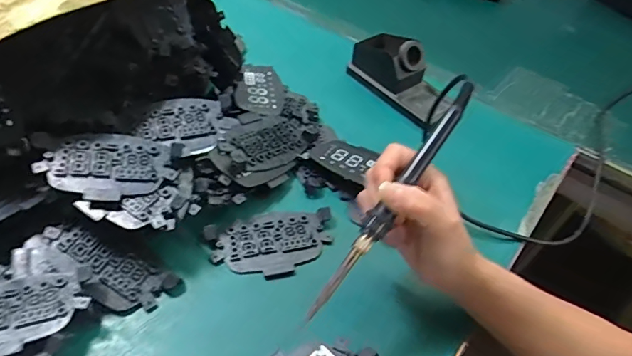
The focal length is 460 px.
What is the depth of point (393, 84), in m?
0.556
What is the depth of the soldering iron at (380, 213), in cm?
33.2
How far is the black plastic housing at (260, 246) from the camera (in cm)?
43.0
